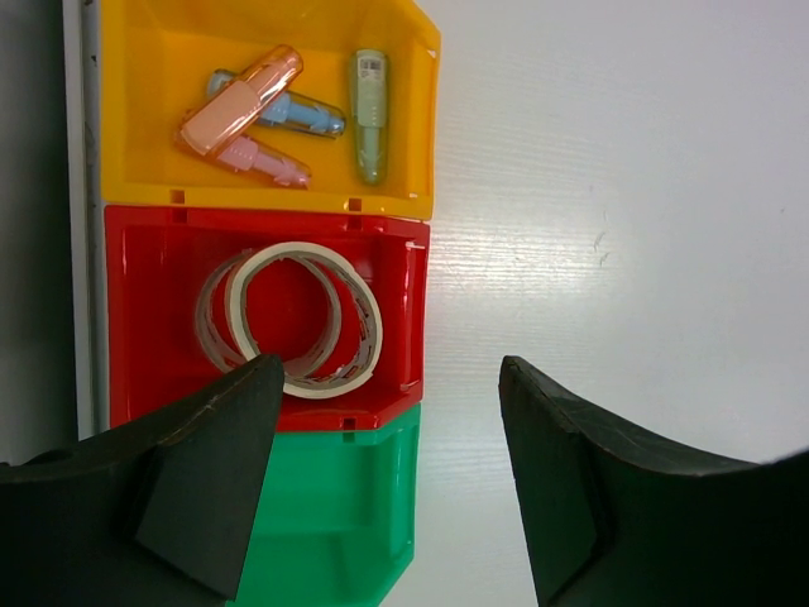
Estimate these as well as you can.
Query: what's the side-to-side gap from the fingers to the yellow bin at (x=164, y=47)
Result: left by 141 millimetres
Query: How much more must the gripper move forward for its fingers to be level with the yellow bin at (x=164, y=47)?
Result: 228 millimetres
